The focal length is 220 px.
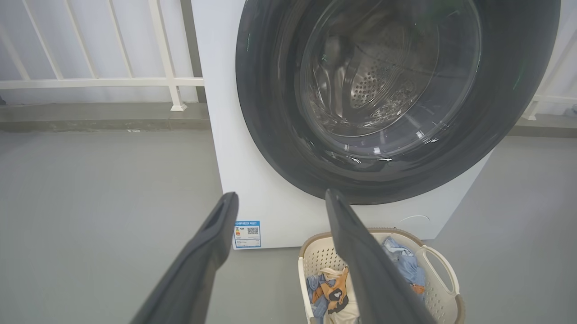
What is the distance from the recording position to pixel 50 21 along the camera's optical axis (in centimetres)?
63.6

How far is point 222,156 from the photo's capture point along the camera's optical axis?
371 mm

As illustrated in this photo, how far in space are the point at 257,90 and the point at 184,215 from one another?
43.0cm

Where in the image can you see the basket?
(444, 274)

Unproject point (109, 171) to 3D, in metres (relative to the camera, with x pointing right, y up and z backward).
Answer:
(-0.526, -0.050, -0.644)

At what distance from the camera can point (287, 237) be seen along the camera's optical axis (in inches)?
19.64

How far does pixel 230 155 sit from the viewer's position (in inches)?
14.63

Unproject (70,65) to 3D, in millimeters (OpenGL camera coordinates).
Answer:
(-732, 300, -714)

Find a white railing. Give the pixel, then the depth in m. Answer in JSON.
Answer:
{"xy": [166, 81], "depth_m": 0.795}

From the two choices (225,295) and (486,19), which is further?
(225,295)

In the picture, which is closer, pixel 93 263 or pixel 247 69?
pixel 247 69

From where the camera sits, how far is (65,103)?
81.8cm

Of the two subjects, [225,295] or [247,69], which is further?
[225,295]

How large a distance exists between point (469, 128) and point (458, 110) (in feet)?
0.11

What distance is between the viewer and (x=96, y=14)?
25.85 inches

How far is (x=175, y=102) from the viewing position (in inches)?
32.51

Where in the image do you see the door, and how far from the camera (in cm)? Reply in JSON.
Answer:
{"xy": [270, 135], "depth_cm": 33.0}

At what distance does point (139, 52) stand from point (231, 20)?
67.2 centimetres

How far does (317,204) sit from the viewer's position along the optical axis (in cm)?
45.5

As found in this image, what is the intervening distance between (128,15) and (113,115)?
0.35 meters
